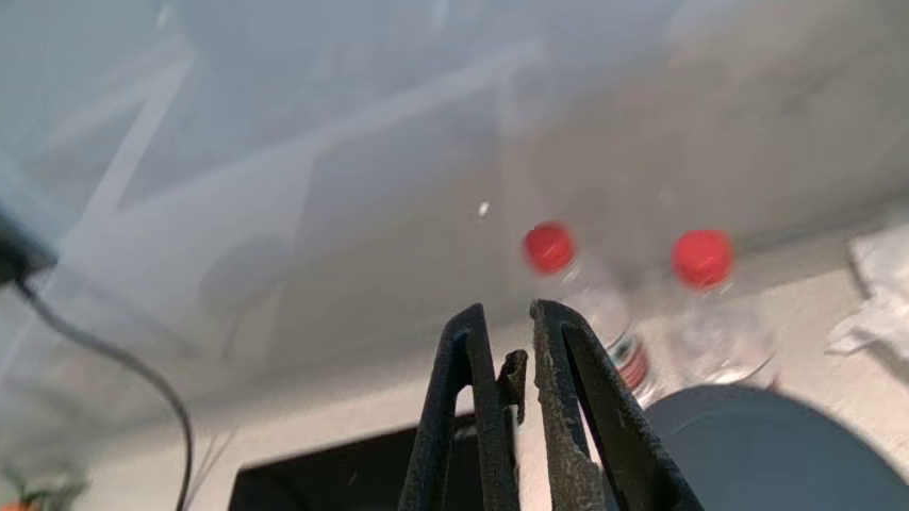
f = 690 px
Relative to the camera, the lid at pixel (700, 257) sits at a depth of 0.373 meters.
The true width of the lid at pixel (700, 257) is 0.032 meters.
